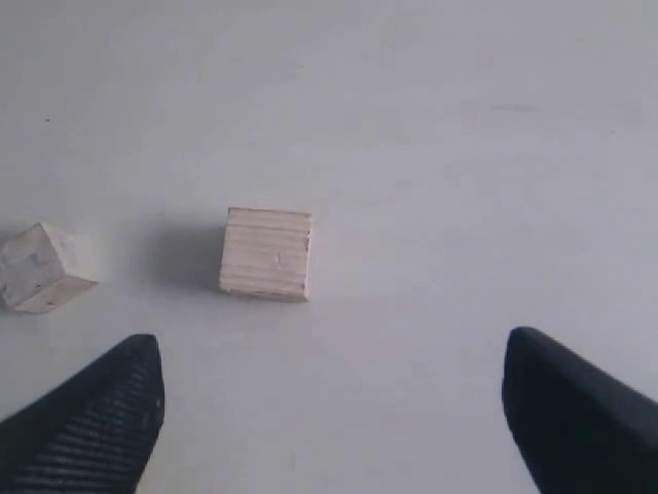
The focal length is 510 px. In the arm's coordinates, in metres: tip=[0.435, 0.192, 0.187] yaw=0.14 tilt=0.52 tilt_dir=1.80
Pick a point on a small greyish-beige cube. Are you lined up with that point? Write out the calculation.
Small greyish-beige cube: at (265, 241)
Going straight down, the gripper lands at: (339, 332)
Offset right in the image: about -0.043 m
Offset up in the image: about 0.053 m
Image right, in the arm's axes = (cos(yaw), sin(yaw)) = (cos(0.14), sin(0.14)) = (0.990, 0.140)
Image up, in the arm's axes = (-sin(yaw), cos(yaw)) = (-0.140, 0.990)
Move = offset right * image right + offset up * image up = -0.043 * (0.990, 0.140) + 0.053 * (-0.140, 0.990) = (-0.050, 0.046) m
New position = tip + move = (0.435, 0.192) + (-0.050, 0.046) = (0.385, 0.238) m
Distance to move = sqrt((-0.050)^2 + 0.046^2) = 0.068 m
Lined up (within 0.02 m)? 0.068 >= 0.02, so no
